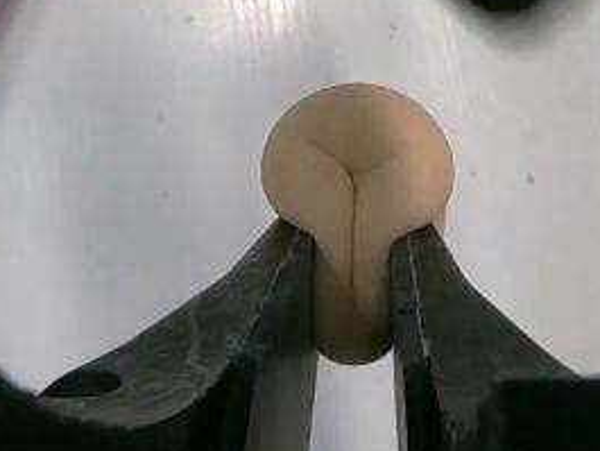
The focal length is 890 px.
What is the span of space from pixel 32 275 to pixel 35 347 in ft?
0.081

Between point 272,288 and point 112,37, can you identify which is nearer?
point 272,288

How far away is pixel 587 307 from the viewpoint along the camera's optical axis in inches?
12.95

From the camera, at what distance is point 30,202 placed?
327 mm

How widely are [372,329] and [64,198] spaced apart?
0.734 ft

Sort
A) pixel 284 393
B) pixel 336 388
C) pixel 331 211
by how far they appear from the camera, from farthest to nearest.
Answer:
pixel 336 388
pixel 331 211
pixel 284 393

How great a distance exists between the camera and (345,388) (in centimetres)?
32.6

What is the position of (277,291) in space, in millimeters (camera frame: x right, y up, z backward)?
(-2, -7, -105)

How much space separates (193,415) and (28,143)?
0.279 m

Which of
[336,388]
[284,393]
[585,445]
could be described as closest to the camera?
[585,445]

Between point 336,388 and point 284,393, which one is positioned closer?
point 284,393

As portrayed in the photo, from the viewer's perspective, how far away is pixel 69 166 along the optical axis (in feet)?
1.076

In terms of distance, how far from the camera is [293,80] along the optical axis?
33.1cm

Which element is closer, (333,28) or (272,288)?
(272,288)

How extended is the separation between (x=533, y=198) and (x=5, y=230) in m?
0.191

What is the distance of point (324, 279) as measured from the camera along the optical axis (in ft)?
0.411

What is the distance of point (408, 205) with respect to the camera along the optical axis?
0.410 ft

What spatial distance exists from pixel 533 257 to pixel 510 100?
0.060m

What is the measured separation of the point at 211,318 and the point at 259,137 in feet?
0.776

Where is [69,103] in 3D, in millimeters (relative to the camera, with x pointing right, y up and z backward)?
(-83, 45, -329)

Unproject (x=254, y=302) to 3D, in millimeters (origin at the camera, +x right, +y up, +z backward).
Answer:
(-5, -8, -101)

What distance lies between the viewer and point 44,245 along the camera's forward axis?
0.326 metres

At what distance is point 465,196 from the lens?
33.0cm
